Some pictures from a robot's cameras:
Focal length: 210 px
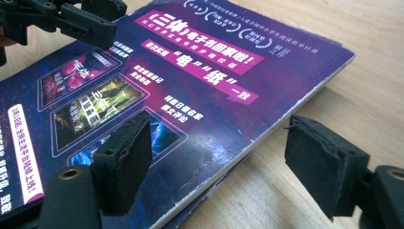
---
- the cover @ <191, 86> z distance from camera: 14.1 cm
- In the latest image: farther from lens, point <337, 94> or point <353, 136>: point <337, 94>
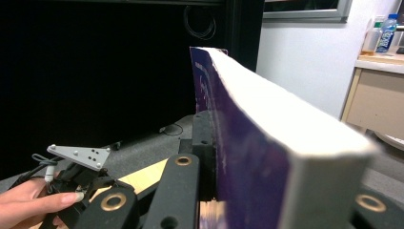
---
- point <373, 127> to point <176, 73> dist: 130.5 cm
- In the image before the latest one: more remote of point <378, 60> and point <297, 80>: point <378, 60>
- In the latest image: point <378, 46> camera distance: 117.8 cm
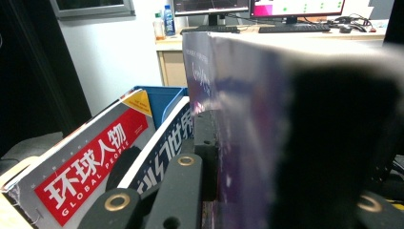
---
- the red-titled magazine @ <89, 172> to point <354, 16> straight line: 185.9 cm
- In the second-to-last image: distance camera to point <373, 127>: 121.7 cm
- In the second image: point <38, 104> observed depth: 105.4 cm
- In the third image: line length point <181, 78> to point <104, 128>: 132.3 cm
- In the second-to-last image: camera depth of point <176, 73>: 153.6 cm
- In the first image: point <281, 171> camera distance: 12.6 cm
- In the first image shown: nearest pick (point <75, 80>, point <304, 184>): point <304, 184>
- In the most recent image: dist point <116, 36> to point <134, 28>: 15.5 cm
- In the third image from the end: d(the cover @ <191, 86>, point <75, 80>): 9.7 cm
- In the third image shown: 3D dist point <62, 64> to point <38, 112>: 46.1 cm
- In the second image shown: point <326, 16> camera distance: 122.0 cm
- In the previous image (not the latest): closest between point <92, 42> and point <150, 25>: point <92, 42>
